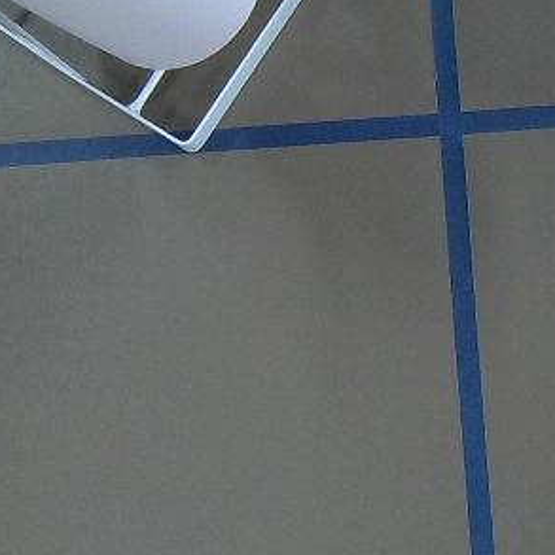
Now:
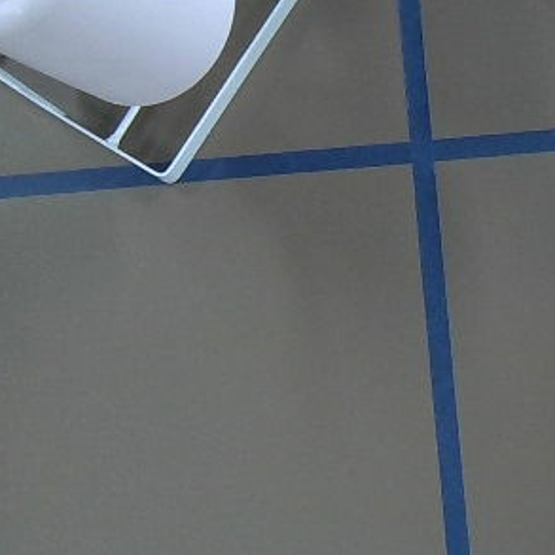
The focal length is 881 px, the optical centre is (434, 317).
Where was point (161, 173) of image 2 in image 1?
[184, 141]
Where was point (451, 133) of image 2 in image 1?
[480, 105]
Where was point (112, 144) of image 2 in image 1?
[134, 111]
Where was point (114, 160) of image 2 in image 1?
[135, 127]
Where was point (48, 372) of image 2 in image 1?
[65, 343]
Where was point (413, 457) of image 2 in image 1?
[436, 436]
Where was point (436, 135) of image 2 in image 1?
[465, 107]
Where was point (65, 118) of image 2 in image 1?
[86, 83]
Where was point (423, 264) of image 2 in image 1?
[449, 239]
